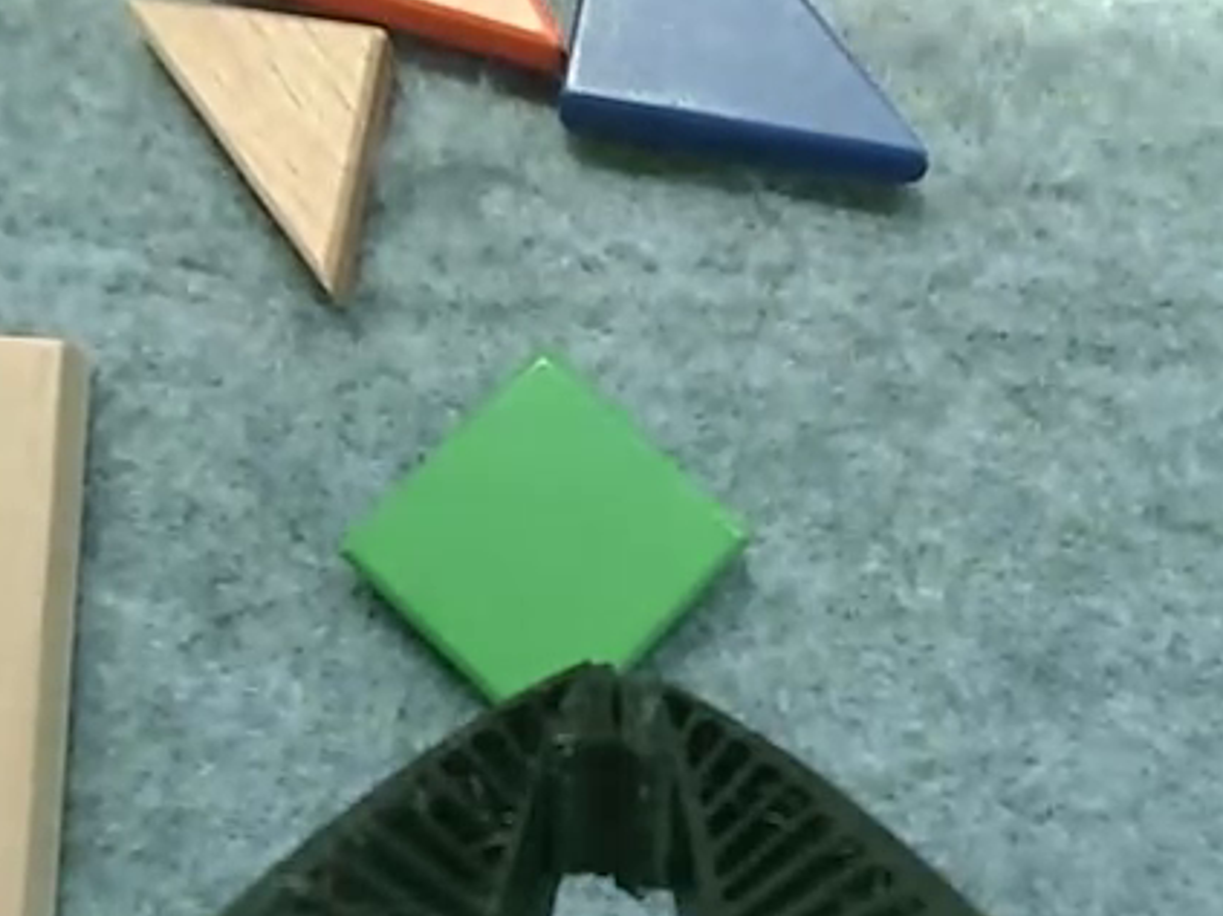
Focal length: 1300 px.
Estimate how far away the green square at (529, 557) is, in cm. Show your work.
Actual span ≈ 3.5 cm
Edges: (440, 651), (644, 438)
Span in pixels = √((644 − 440)² + (651 − 438)²) = 295 px
Distance from the camera = focal length × actual span / span in pixels = 1300 × 3.5 / 295 = 15.4 cm
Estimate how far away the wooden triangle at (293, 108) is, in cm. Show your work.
Actual span ≈ 2.4 cm
Edges: (230, 154), (387, 41)
Span in pixels = √((387 − 230)² + (154 − 41)²) = 193 px
Distance from the camera = focal length × actual span / span in pixels = 1300 × 2.4 / 193 = 16.2 cm
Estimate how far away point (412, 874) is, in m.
0.095
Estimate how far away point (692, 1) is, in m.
0.169
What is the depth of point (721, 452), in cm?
17.0
